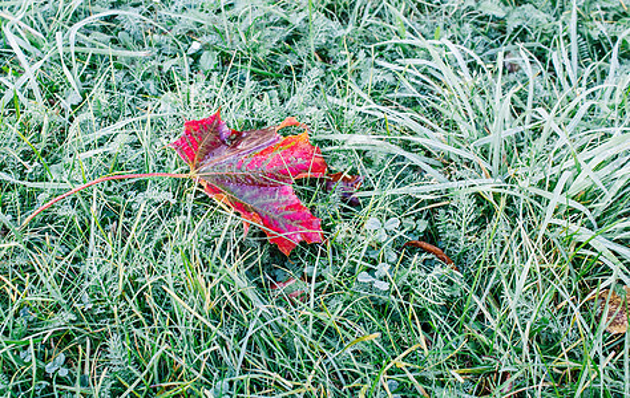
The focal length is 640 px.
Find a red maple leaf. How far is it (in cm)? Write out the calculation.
Location: (255, 174)
Edge pixels: (186, 122), (320, 227)
Apparent size = sqrt((320 - 186)^2 + (227 - 122)^2) = 170 px
True size: about 11.1 cm
Distance = focal length * true size / apparent size = 640 * 11.1 / 170 = 41.8 cm
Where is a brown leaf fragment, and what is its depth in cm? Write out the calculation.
Location: (432, 251)
Edge pixels: (410, 240), (457, 269)
Apparent size = sqrt((457 - 410)^2 + (269 - 240)^2) = 55 px
True size: about 3.8 cm
Distance = focal length * true size / apparent size = 640 * 3.8 / 55 = 44.2 cm
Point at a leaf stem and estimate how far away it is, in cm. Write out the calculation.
Location: (97, 182)
Edge pixels: (21, 224), (189, 174)
Apparent size = sqrt((189 - 21)^2 + (224 - 174)^2) = 175 px
True size: about 11.4 cm
Distance = focal length * true size / apparent size = 640 * 11.4 / 175 = 41.7 cm
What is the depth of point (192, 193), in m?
0.446
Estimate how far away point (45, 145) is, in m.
0.475
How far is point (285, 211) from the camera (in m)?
0.409
